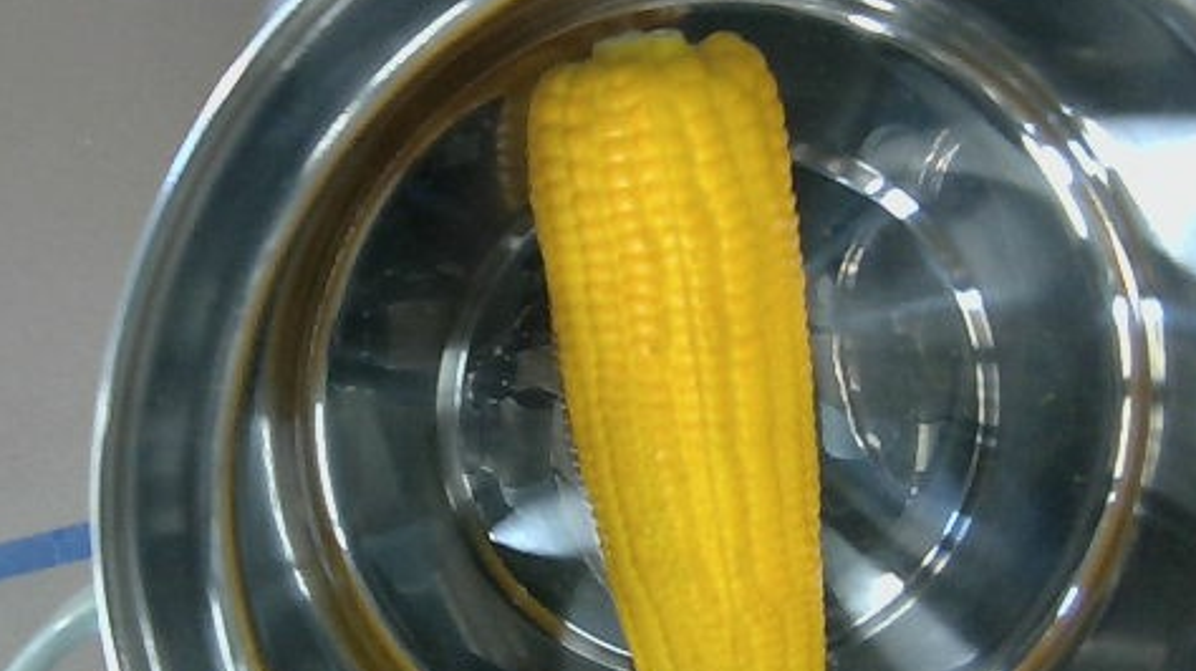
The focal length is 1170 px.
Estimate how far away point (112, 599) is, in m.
0.182
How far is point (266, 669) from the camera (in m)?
0.201
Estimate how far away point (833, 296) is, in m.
0.280
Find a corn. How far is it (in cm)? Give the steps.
Pixel: (659, 155)
Edges: (578, 457), (814, 430)
Span in pixels = sqrt((814 - 578)^2 + (457 - 430)^2) = 238 px
Real span: about 4.7 cm
Depth = focal length * real span / span in pixels = 1170 * 4.7 / 238 = 23.1 cm
